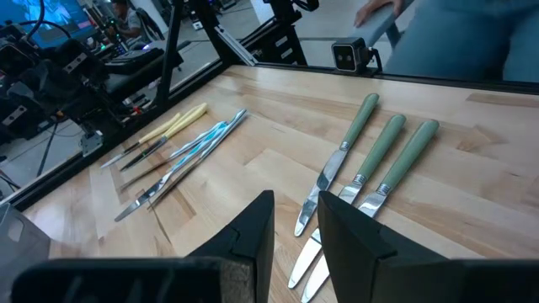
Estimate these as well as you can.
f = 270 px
**Question:** If the arm picks up the green handle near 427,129 and sets it down on the green-handled knife near 330,171, is its sideways motion in the image rightward?
(a) no (b) yes
**Answer:** a

**Question:** If this image is rotated 90 degrees clockwise, would the green handle end up below or above the gripper?
(a) above (b) below
**Answer:** b

**Question:** From the middle of the image, which direction, right or left, should a sideways sweep go so that it reaches the border having never met the silver metal knife near 373,201?
(a) left (b) right
**Answer:** a

**Question:** If someone viewed this photo upside down, would the silver metal knife near 373,201 look lower than the green handle to them?
(a) yes (b) no
**Answer:** b

